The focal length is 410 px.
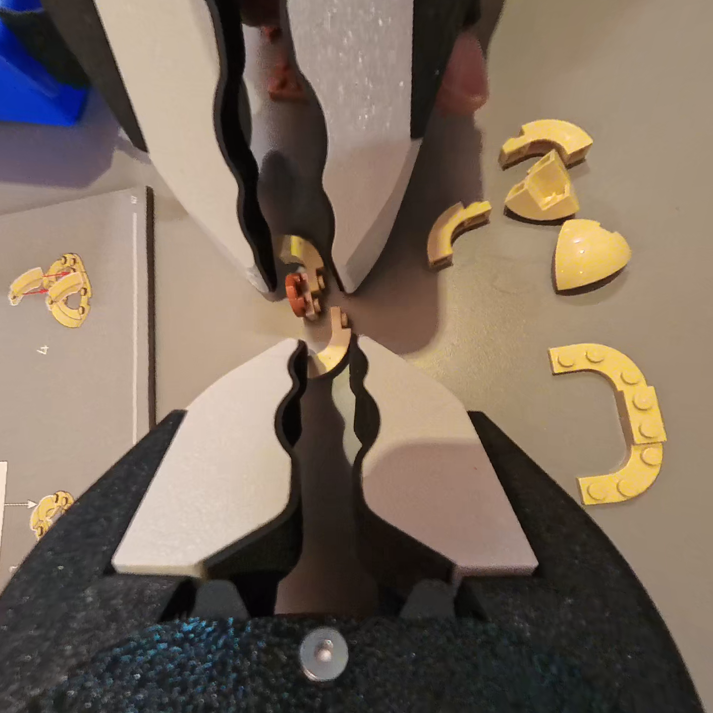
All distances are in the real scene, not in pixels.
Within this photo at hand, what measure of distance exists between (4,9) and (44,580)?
0.577 ft

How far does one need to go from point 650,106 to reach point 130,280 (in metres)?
0.195

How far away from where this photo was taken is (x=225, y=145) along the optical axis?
0.354 ft

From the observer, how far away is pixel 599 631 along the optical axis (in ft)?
0.182

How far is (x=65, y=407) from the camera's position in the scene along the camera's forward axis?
158 mm

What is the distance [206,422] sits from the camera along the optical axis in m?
0.087

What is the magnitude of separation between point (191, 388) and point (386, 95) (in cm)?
11.7

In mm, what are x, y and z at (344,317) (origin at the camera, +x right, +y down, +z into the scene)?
(-5, -14, 146)

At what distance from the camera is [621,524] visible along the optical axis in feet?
0.410

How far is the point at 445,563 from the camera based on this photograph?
6.3 centimetres

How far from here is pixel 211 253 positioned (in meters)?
0.162

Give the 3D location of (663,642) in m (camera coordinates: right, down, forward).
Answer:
(0.041, 0.038, 0.055)

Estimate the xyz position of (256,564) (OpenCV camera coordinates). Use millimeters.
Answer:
(-17, 35, 66)

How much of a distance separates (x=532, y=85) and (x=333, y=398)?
0.129 meters

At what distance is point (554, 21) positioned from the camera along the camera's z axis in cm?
15.4

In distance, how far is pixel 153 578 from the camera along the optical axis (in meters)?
0.058
